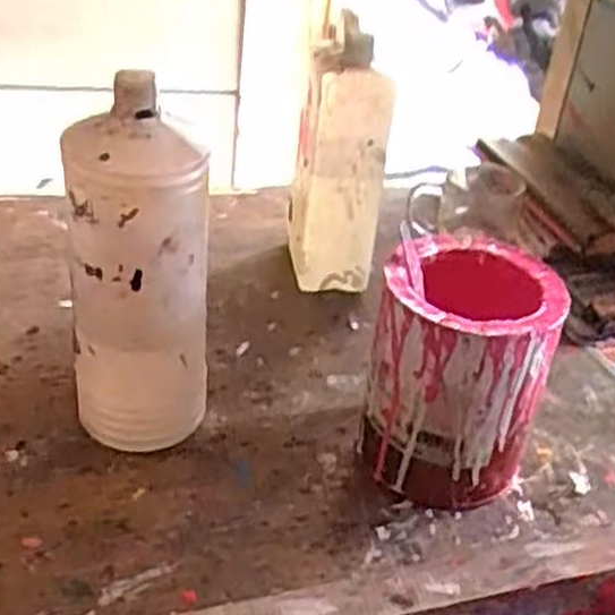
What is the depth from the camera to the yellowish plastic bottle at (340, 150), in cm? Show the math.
Opposite edges: (354, 13), (317, 292)
Physical size parallel to the image plane ~ 23.4 cm
Size in pixels = sqrt((354 - 317)**2 + (292 - 13)**2) = 281 px
Focal length ~ 900 px
Depth = focal length * physical size / size in pixels = 900 * 23.4 / 281 = 74.9 cm
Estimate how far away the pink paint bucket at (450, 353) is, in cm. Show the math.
Opposite edges: (483, 237), (439, 509)
Physical size parallel to the image plane ~ 17.8 cm
Size in pixels = sqrt((483 - 439)**2 + (509 - 237)**2) = 276 px
Depth = focal length * physical size / size in pixels = 900 * 17.8 / 276 = 58.0 cm
